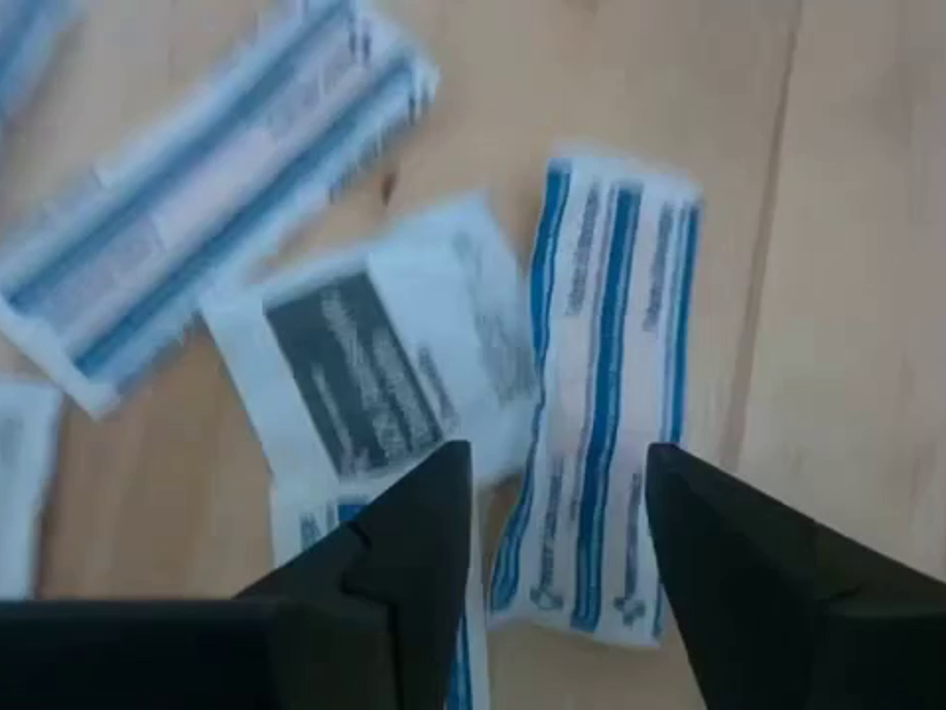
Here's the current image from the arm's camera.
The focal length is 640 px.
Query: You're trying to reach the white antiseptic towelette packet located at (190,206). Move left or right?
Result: left
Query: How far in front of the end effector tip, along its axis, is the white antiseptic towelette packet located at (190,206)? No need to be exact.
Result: ~1 inch
